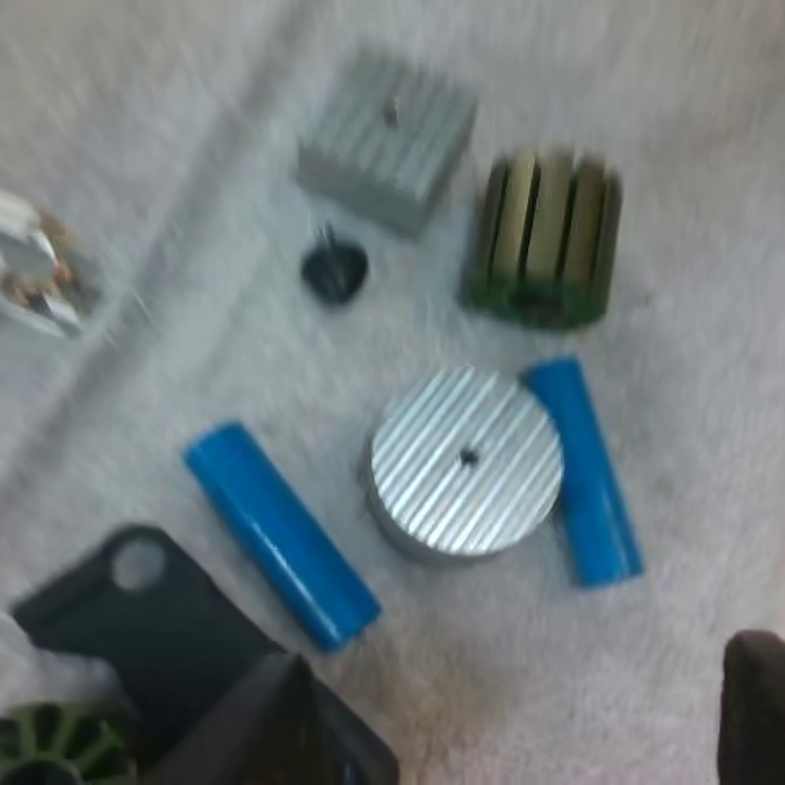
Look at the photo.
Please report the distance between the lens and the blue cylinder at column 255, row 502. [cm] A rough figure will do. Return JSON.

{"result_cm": 24}

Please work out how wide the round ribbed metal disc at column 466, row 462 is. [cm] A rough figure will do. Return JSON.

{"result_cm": 5}

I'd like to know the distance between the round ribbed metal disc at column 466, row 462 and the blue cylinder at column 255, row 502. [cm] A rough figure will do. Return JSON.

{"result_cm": 5}

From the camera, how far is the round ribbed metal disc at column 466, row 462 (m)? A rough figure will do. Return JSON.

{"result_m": 0.24}

